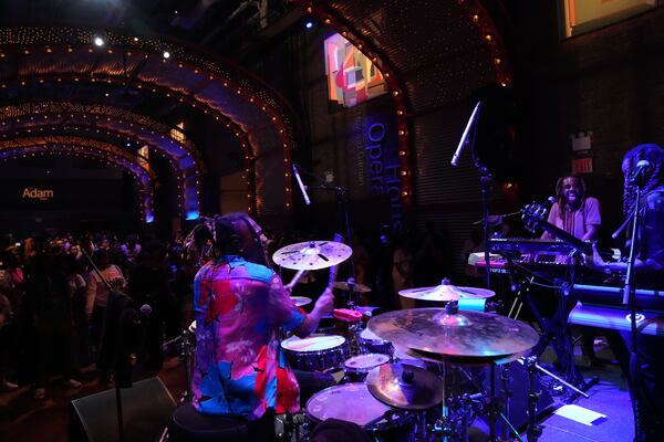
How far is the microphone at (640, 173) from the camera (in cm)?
263.5
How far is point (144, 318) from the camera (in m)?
2.561
